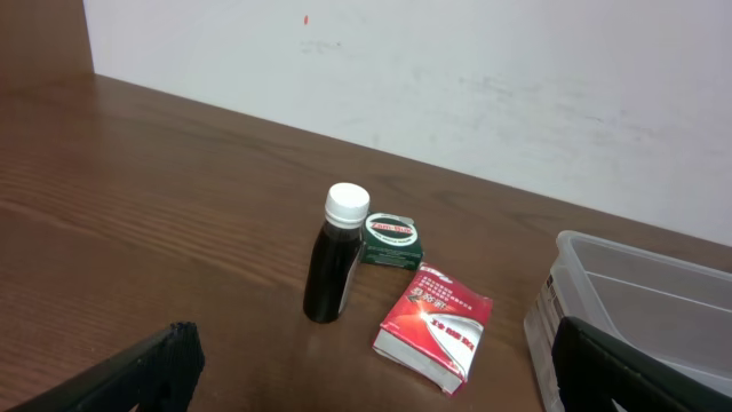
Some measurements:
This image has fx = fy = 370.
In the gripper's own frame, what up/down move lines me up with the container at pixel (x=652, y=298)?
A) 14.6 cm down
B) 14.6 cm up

A

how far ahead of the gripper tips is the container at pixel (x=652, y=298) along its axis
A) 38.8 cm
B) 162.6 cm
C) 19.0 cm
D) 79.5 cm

C

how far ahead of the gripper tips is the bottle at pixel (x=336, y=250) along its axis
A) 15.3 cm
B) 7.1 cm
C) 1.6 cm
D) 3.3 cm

A

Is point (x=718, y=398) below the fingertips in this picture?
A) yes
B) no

A

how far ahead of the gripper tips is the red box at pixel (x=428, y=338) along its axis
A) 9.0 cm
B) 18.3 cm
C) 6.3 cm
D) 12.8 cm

D

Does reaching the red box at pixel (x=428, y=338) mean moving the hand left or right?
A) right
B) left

A

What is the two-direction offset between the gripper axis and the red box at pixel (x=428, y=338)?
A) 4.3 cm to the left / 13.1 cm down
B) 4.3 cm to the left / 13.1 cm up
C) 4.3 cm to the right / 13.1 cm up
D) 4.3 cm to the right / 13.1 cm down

D

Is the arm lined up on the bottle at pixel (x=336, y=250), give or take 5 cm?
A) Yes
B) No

B

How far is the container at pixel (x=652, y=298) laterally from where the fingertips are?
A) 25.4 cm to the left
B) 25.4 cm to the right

B

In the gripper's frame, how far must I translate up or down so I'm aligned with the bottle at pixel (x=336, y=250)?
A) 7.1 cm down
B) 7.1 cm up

A

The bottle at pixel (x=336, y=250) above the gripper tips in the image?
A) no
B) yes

B

